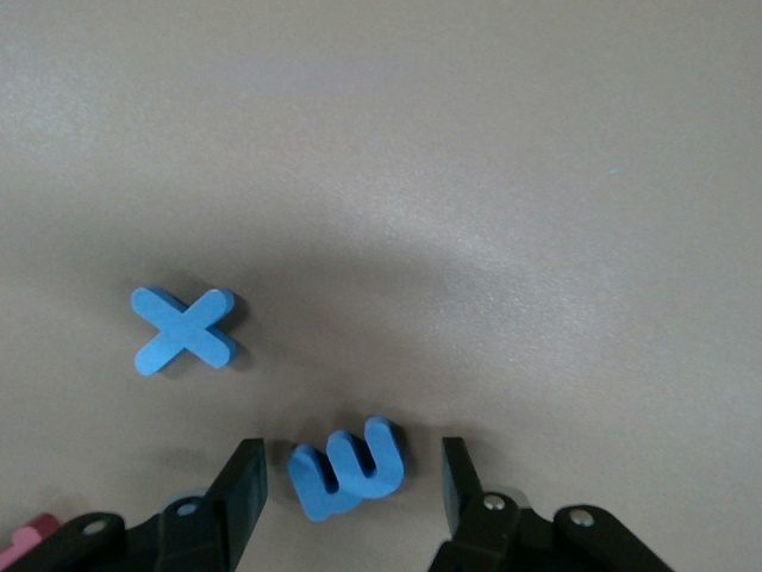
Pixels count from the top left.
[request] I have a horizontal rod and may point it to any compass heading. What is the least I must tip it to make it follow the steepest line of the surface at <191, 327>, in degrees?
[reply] 0
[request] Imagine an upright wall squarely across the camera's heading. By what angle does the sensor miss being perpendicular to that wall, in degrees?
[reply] 2
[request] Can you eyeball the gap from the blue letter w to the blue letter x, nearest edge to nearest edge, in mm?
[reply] 36
